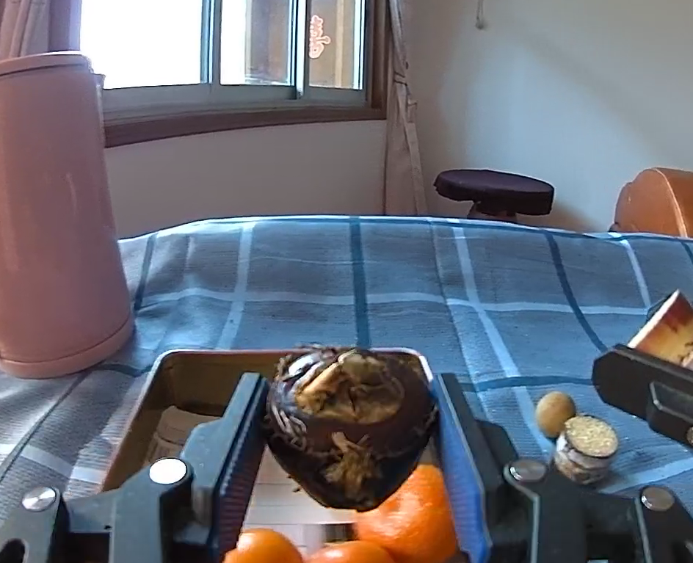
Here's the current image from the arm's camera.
Measured from the camera, the small jar at (583, 445) is 20 cm away.
Relative to the camera, the little round fruit at (553, 412) sits at a depth of 24 cm.
The metal tray at (186, 379) lies at roughly 25 cm from the camera.
Along the camera's viewing axis, the spot at (253, 31) is 151 cm out.
The spot at (302, 453) has a depth from the camera of 10 cm.
